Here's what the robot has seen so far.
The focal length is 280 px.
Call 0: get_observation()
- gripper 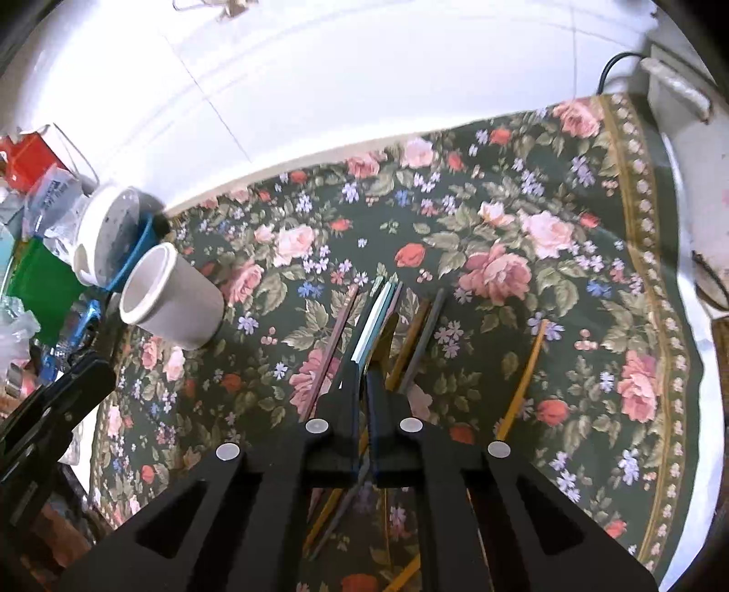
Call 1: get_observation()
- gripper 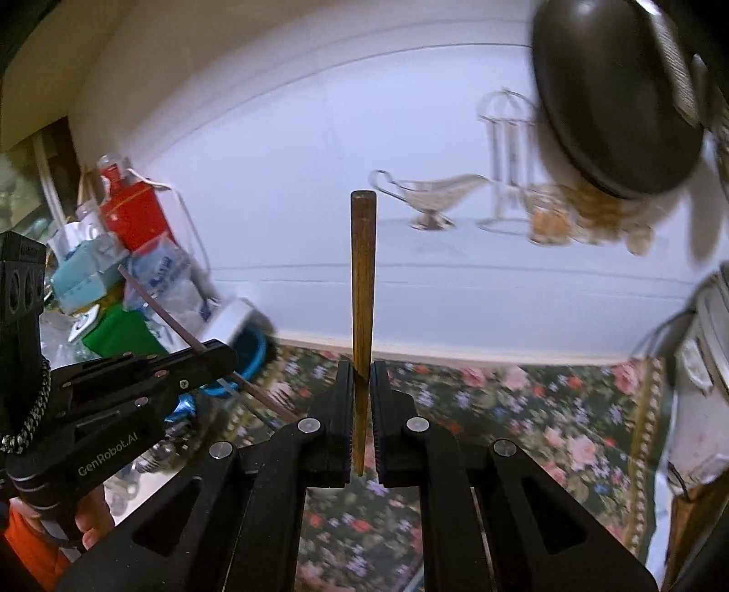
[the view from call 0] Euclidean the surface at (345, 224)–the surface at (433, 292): 4.8 in.
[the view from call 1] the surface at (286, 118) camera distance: 11.3 in.
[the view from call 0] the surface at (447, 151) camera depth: 10.6 in.
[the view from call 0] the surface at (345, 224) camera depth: 11.3 in.
